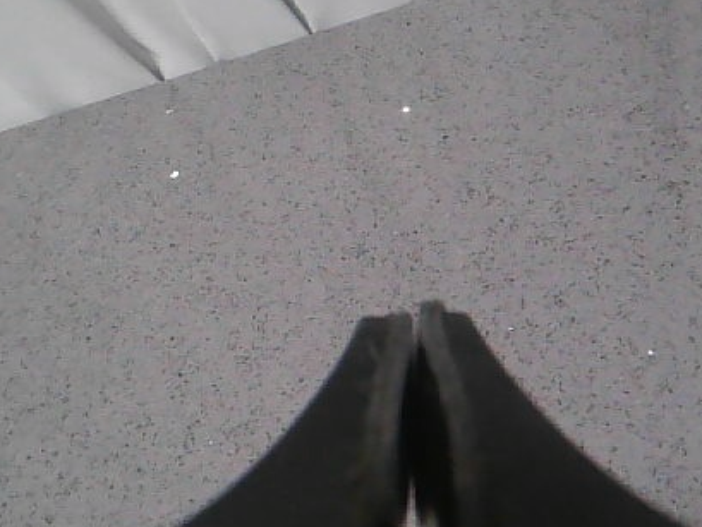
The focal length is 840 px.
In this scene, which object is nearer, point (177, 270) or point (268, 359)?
point (268, 359)

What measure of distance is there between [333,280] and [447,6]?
0.252 m

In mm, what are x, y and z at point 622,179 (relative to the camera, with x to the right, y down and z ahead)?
(162, -50, 490)

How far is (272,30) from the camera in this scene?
68.0cm

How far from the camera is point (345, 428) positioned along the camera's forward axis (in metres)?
0.087

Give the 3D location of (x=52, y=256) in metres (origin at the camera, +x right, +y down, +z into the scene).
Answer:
(-0.221, -0.007, 0.652)

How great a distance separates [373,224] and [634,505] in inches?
18.82

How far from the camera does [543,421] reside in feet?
0.284

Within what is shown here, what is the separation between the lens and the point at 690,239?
45.1 centimetres

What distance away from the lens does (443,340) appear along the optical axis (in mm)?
108

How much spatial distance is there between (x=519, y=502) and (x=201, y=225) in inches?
21.72

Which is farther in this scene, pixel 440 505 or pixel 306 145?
pixel 306 145

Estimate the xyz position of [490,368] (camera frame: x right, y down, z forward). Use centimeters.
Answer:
(1.6, 1.2, 9.9)

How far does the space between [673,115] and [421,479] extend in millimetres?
449

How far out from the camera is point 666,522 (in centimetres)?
6.8

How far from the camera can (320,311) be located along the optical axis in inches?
20.66

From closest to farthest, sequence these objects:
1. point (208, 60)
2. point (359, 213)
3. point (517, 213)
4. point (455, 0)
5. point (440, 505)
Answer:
point (440, 505) < point (517, 213) < point (359, 213) < point (455, 0) < point (208, 60)

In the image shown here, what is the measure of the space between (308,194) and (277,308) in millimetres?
89

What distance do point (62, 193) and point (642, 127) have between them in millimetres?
449

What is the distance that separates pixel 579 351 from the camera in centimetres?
44.3

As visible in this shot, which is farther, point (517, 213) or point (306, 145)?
point (306, 145)

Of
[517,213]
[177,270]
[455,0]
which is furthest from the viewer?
[455,0]

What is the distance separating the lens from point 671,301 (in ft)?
1.433
